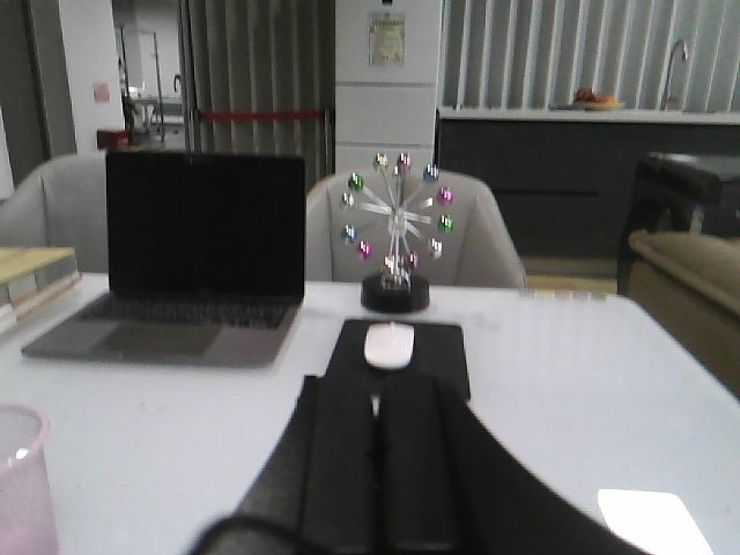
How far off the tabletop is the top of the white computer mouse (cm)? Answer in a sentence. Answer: The top of the white computer mouse is 2.7 centimetres above the tabletop.
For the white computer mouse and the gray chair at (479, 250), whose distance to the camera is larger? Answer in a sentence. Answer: Of the white computer mouse and the gray chair at (479, 250), the one sitting further away is the gray chair.
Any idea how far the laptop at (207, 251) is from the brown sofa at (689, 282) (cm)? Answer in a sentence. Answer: The straight-line distance between the laptop at (207, 251) and the brown sofa at (689, 282) is 116.1 centimetres.
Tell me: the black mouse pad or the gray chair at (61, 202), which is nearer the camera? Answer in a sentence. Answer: Between the black mouse pad and the gray chair at (61, 202), the one more in the foreground is the black mouse pad.
